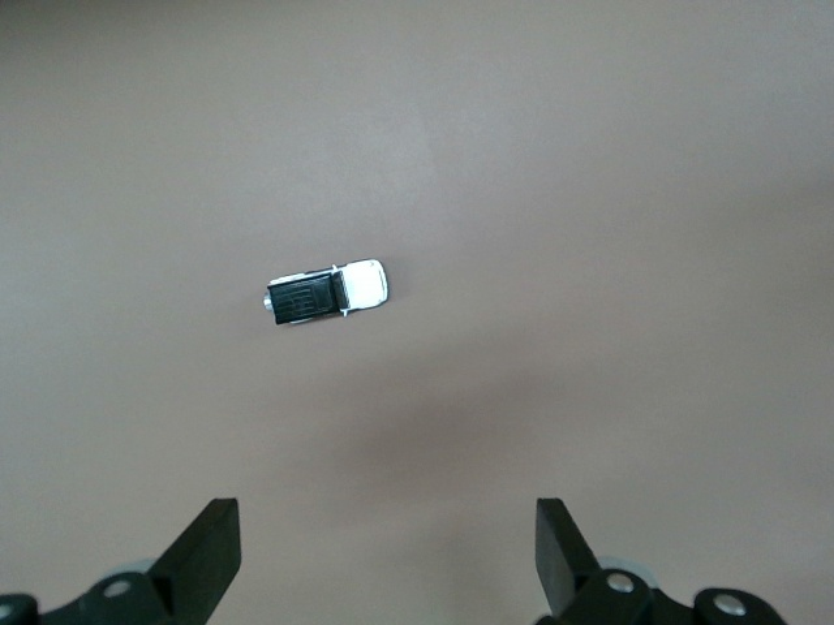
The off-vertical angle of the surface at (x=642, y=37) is 90 deg.
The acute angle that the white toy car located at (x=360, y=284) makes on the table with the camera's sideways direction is 11 deg.
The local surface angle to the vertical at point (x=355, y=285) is 72 deg.
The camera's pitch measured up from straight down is 8 deg.
